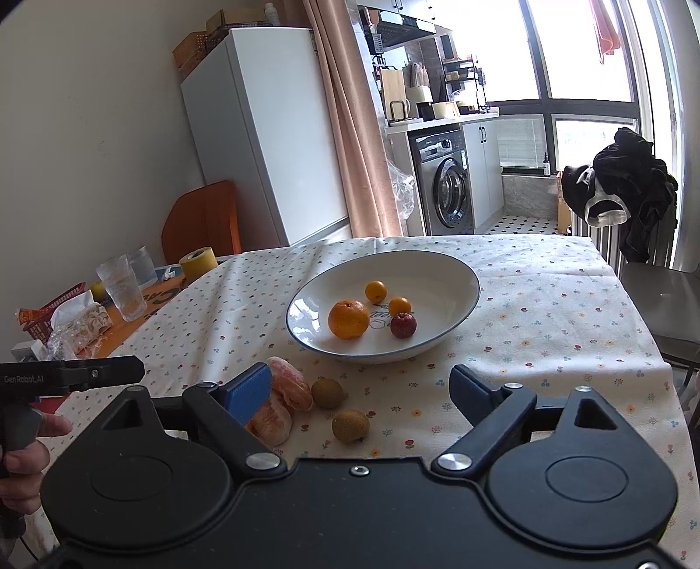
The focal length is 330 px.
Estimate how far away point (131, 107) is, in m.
1.006
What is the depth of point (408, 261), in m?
0.411
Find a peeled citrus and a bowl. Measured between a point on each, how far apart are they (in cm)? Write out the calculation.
Peeled citrus: at (291, 388), depth ~ 25.2 cm
Bowl: at (438, 280), depth ~ 37.4 cm
Gap in the image plane ~ 17.2 cm
Depth gap = 37.4 - 25.2 = 12.2 cm
Distance = sqrt(gap in the image plane**2 + depth gap**2) = sqrt(17.2**2 + 12.2**2) = 21.1 cm
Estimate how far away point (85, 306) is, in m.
0.511
